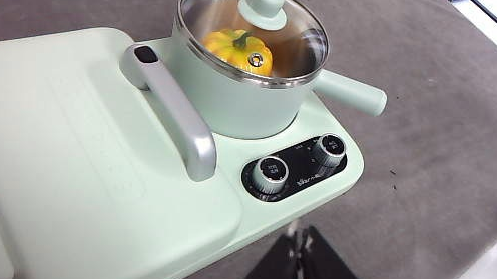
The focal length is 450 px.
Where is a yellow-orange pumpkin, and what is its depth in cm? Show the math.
Location: (239, 52)
Opposite edges: (210, 33), (272, 64)
Span in pixels = sqrt((272 - 210)^2 + (64 - 33)^2) = 69 px
True span ≈ 6.7 cm
Depth = focal length * true span / span in pixels = 450 * 6.7 / 69 = 43.7 cm
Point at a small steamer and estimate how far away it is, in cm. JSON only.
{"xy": [243, 98], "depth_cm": 42.5}
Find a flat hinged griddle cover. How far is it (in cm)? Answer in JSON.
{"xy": [73, 153], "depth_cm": 35.9}
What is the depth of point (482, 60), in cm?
89.4
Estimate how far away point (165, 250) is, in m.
0.339
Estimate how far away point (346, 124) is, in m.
0.637
